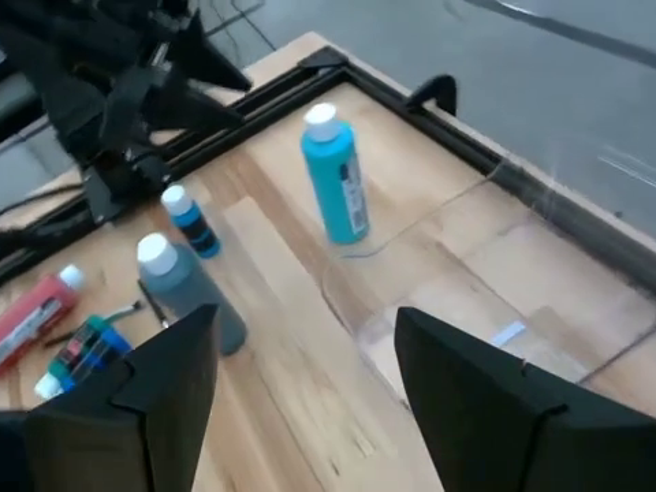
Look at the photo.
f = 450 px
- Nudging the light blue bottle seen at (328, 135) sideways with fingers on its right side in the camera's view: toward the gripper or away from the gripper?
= toward the gripper
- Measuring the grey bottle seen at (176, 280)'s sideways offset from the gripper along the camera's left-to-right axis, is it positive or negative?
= negative
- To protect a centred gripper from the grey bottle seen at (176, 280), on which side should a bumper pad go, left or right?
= left
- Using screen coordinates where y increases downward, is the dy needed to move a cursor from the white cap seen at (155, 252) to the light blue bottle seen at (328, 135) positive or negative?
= negative
